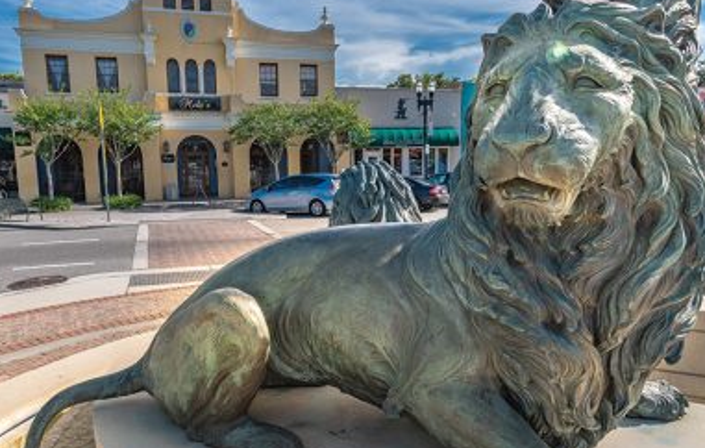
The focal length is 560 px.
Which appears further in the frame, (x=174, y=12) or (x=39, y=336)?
(x=174, y=12)

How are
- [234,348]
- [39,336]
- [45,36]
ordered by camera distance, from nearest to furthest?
[234,348]
[39,336]
[45,36]

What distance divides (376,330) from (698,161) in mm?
1098

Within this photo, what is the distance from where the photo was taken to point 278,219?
1761cm

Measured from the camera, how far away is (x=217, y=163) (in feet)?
91.1

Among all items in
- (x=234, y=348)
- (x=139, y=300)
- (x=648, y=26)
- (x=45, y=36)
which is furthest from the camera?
(x=45, y=36)

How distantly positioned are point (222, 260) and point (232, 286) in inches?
316

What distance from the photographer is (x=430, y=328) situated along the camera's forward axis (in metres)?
1.74

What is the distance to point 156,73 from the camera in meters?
26.6

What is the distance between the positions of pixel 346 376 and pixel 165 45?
27410 millimetres

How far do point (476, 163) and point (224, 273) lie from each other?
127 centimetres

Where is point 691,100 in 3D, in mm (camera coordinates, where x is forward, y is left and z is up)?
(1444, -915, 332)

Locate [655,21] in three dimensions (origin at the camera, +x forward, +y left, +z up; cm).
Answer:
(141, -80, 53)

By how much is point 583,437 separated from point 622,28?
122 cm

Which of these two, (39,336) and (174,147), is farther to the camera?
(174,147)

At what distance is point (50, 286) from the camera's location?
8.08 m

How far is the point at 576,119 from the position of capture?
126 centimetres

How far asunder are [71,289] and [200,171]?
830 inches

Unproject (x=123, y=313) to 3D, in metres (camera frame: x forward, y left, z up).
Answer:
(6.18, 2.44, -0.96)

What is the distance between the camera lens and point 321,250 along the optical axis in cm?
208

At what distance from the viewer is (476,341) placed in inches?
65.5

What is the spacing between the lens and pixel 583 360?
5.09 ft
